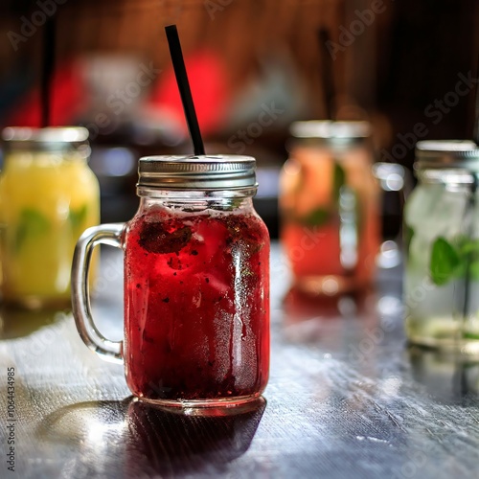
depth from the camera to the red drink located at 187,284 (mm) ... 738
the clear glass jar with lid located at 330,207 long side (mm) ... 142
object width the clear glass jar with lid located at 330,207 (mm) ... 82
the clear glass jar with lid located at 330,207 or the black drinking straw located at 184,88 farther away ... clear glass jar with lid
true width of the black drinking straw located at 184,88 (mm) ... 6
